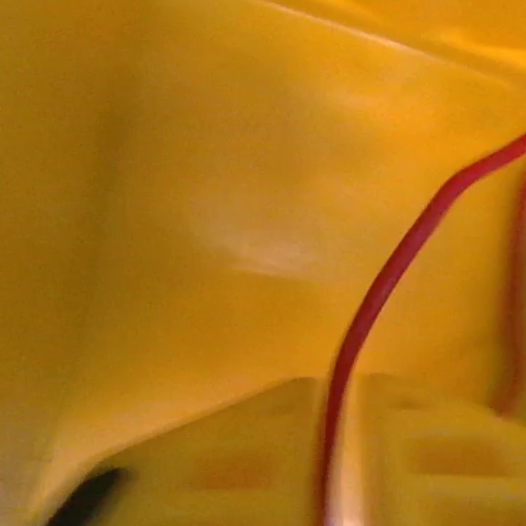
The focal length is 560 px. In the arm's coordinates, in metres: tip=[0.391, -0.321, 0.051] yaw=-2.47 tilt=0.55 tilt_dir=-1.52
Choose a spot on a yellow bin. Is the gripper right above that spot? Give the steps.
Yellow bin: at (175, 89)
Going straight down, the gripper lands at: (293, 355)
Gap right in the picture ≈ -0.023 m
Gap up in the picture ≈ 0.056 m
Picture right, in the arm's axes = (cos(yaw), sin(yaw)) = (cos(-2.47), sin(-2.47)) = (-0.783, -0.622)
Picture up, in the arm's axes = (-sin(yaw), cos(yaw)) = (0.622, -0.783)
Move = gap right × picture right + gap up × picture up = -0.023 × (-0.783, -0.622) + 0.056 × (0.622, -0.783) = (0.053, -0.030) m
New position = tip + move = (0.391, -0.321) + (0.053, -0.030) = (0.444, -0.351) m
Length of the move = √(0.053² + (-0.030)²) = 0.061 m
Lined up (within 0.02 m)? 0.061 ≥ 0.02, so no
